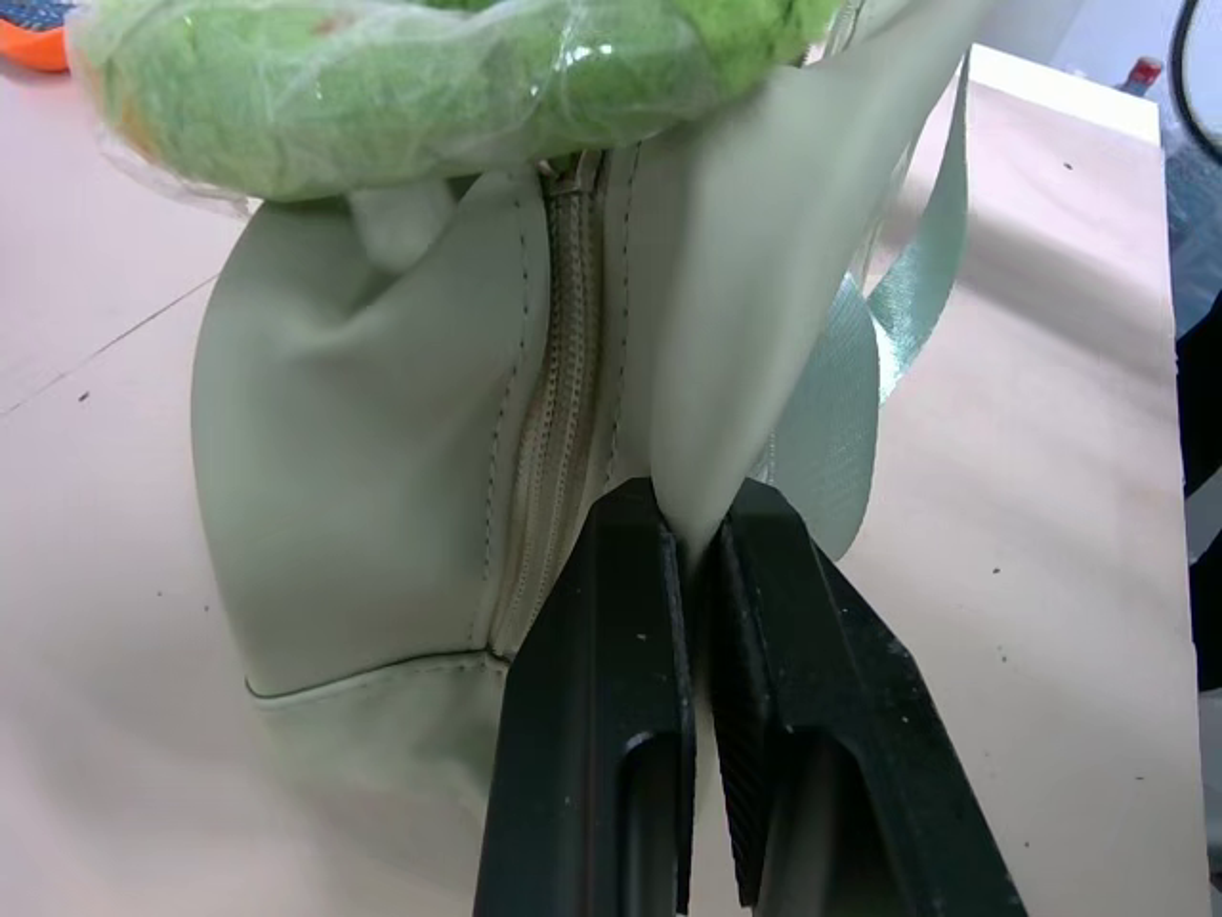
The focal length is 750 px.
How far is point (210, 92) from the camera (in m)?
0.071
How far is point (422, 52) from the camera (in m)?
0.070
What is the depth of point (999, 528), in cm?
27.2
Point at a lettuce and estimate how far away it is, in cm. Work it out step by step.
Location: (440, 77)
Edges: (98, 100), (732, 100)
Span in pixels = 732 - 98 = 634 px
Physical span ≈ 6.3 cm
Depth = focal length · physical span / span in pixels = 750 · 6.3 / 634 = 7.5 cm
